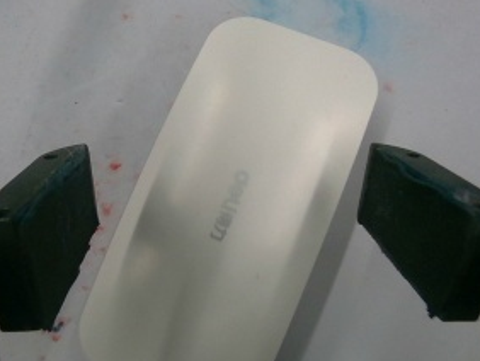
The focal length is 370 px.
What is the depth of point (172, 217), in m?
0.127
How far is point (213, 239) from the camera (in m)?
0.125
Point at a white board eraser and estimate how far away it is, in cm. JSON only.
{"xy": [223, 227], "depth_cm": 12.5}
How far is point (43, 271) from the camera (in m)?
0.076
